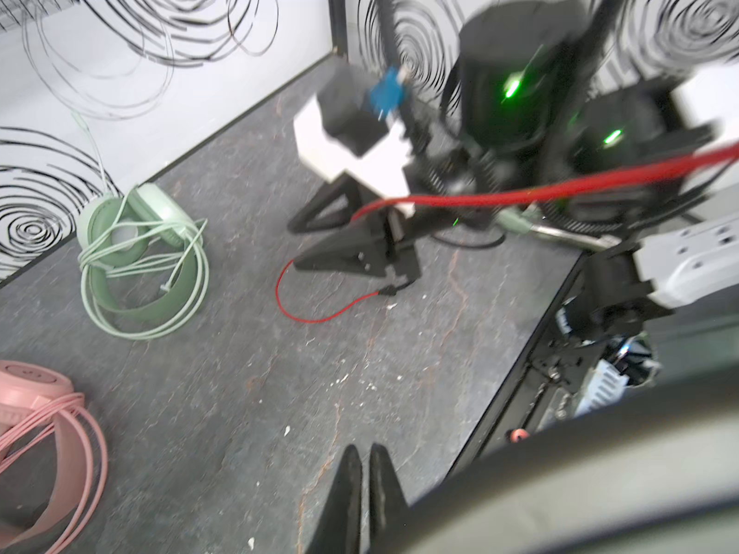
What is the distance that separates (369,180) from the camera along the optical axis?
196 millimetres

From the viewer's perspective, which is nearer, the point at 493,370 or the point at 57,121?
the point at 493,370

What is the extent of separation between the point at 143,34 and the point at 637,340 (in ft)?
2.98

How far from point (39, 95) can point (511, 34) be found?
2.190 ft

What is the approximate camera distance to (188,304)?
458 mm

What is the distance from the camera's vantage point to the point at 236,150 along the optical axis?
64.7 centimetres

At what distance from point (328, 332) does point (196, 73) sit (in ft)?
1.81

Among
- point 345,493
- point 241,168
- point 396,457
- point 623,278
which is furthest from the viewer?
point 241,168

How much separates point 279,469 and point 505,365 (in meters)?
0.33

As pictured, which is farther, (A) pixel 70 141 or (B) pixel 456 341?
(A) pixel 70 141

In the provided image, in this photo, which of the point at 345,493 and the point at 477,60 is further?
the point at 477,60

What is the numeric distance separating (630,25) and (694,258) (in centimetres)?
37.4

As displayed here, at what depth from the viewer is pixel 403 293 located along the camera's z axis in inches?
19.62

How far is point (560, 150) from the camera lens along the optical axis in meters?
0.20

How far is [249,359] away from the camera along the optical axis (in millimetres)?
455

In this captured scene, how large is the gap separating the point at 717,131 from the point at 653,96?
0.137 feet

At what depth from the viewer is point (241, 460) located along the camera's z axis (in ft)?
1.30

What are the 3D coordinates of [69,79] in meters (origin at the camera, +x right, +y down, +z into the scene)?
(-0.471, -0.290, 0.486)

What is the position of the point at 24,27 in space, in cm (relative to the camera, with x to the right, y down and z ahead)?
(-47.4, -32.1, 42.7)

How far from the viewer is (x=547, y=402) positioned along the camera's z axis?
16.64 inches

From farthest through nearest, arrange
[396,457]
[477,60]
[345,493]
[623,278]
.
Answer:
[396,457] → [623,278] → [477,60] → [345,493]

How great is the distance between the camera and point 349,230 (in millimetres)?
231

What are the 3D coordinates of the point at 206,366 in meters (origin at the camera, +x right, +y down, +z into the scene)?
(-0.241, 0.123, 0.452)
